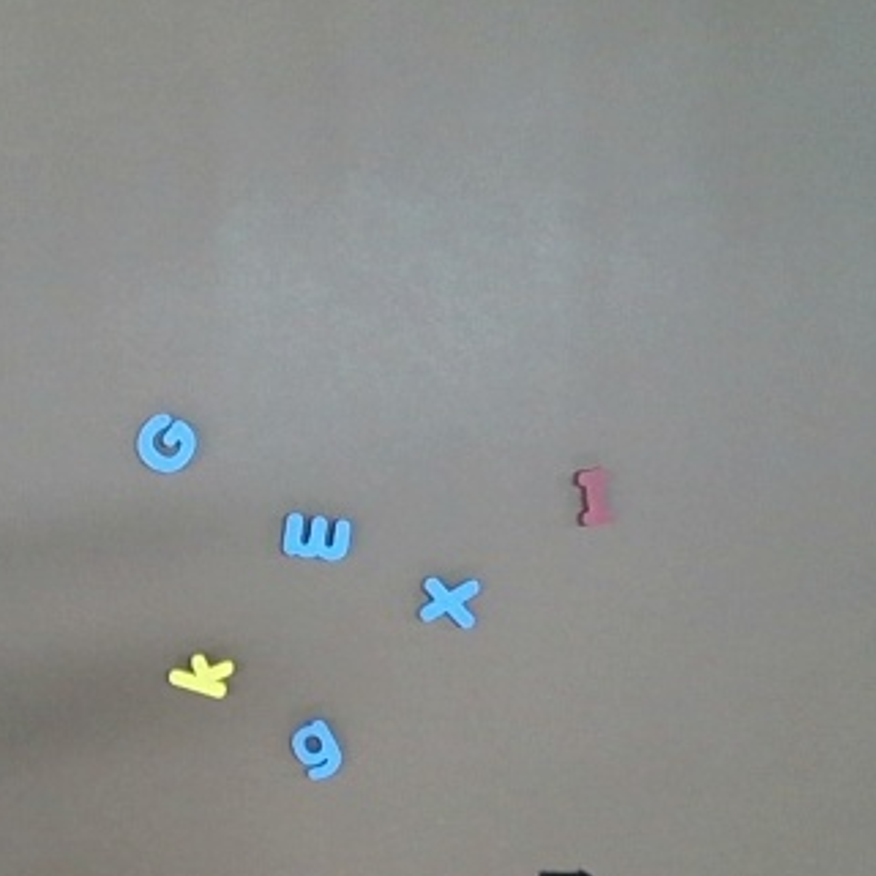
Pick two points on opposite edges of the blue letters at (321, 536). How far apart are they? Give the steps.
Real size ≈ 4.0 cm
Endpoints: (281, 533), (352, 540)
Size in the image = √((352 − 281)² + (540 − 533)²) = 71 px
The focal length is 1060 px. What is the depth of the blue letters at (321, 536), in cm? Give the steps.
Depth = focal length × real size ÷ size in the image = 1060 × 4.0 ÷ 71 = 59.7 cm
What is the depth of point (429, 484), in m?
0.600
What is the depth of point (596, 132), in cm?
57.9
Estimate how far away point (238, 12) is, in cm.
56.1
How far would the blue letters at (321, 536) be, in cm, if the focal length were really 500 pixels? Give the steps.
Depth = focal length × real size ÷ size in the image = 500 × 4.0 ÷ 71 = 28.2 cm
